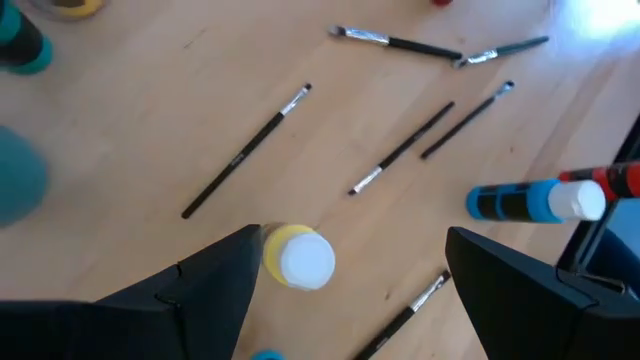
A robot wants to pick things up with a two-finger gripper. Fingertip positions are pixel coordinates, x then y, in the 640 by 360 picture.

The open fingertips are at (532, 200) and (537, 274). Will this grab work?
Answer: No

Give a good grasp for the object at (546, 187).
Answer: [[544, 165], [549, 237]]

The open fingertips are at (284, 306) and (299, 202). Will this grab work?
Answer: Yes

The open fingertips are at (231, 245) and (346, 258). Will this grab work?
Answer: Yes

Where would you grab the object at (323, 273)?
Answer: [[268, 295], [313, 214]]

